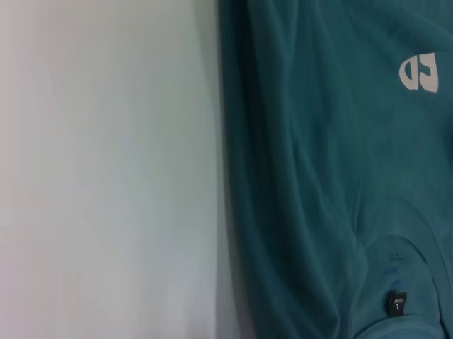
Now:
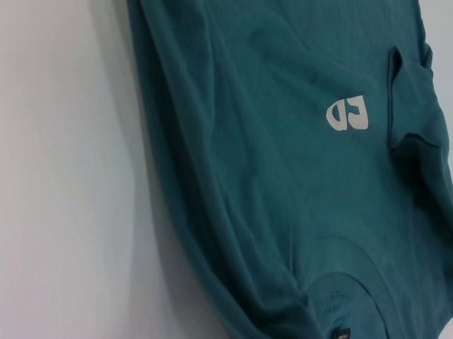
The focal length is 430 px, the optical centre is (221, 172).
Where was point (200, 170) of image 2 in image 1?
[278, 108]
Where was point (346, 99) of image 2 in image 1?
[419, 57]
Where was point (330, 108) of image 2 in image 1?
[403, 64]
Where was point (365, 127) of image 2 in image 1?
[435, 90]
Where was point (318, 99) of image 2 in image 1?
[393, 52]
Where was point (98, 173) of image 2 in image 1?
[178, 99]
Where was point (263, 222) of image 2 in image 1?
[332, 172]
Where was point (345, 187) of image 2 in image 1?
[412, 150]
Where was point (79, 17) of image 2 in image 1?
out of view
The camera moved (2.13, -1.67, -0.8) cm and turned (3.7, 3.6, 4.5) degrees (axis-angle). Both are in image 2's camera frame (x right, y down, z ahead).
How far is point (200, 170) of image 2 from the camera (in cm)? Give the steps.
In image 1: (278, 108)
Lens distortion: small
Corrected for the turn = (278, 108) rotated by (-3.7, -3.6, -4.5) degrees = (246, 133)
Disparity in x = 246 − 200 = 46 px
Pixels from centre = 246 − 221 = 25 px
Depth = (focal length × move right − pixels from centre × move ahead) / disparity = (430 × 2.13 − 25 × (-0.8)) / 46 = (915.9 − (-20)) / 46 = 935.9 / 46 = 20.3 cm
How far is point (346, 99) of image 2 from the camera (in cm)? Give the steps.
In image 1: (419, 57)
Lens distortion: small
Corrected for the turn = (419, 57) rotated by (-3.7, -3.6, -4.5) degrees = (376, 75)
Disparity in x = 376 − 346 = 30 px
Pixels from centre = 376 − 221 = 155 px
Depth = (focal length × move right − pixels from centre × move ahead) / disparity = (430 × 2.13 − 155 × (-0.8)) / 30 = (915.9 − (-124)) / 30 = 1039.9 / 30 = 34.7 cm
